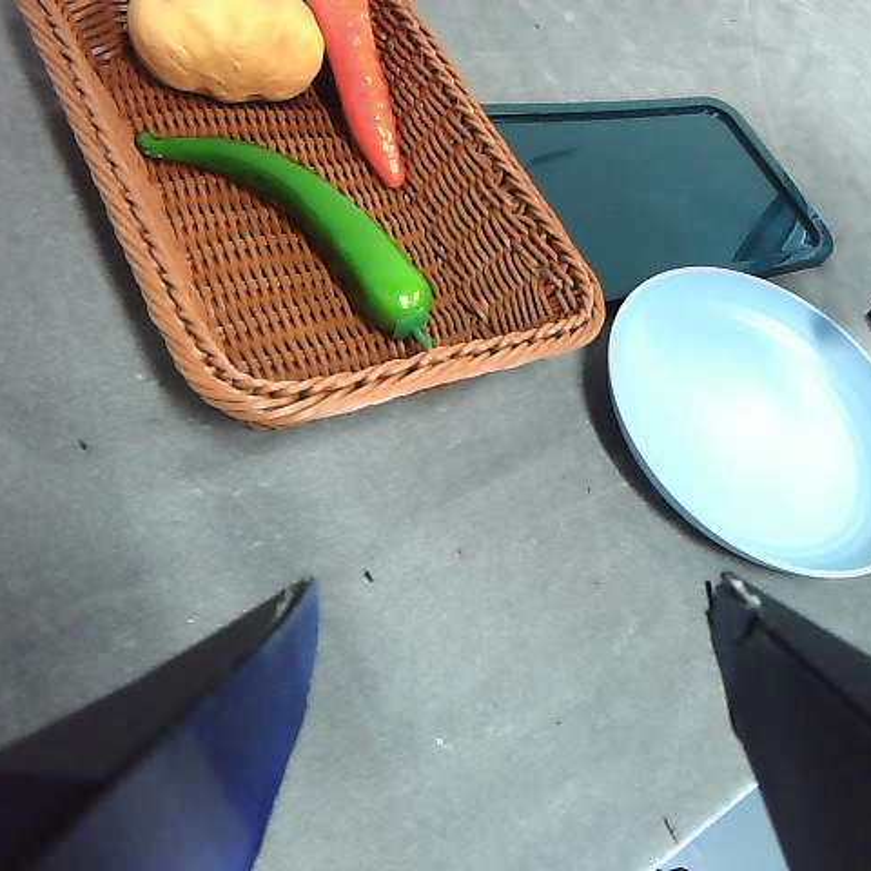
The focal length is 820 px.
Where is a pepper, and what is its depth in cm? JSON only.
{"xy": [296, 204], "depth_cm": 38.6}
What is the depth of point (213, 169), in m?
0.397
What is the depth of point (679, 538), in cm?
40.6
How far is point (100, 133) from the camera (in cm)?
33.2
